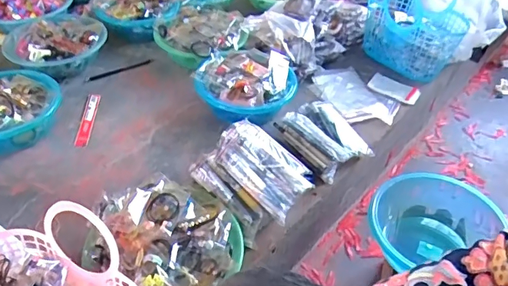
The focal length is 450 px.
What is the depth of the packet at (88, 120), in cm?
101.3
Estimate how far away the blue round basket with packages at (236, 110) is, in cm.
104.0
